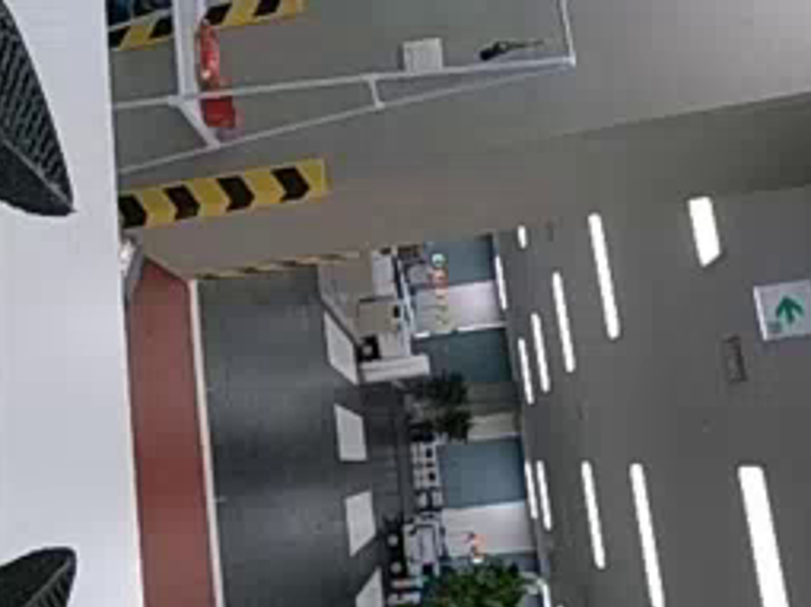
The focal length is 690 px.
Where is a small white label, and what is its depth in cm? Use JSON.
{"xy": [790, 316], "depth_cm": 281.7}
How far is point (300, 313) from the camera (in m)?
5.85
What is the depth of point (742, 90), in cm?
204.1
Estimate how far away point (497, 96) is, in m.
2.17
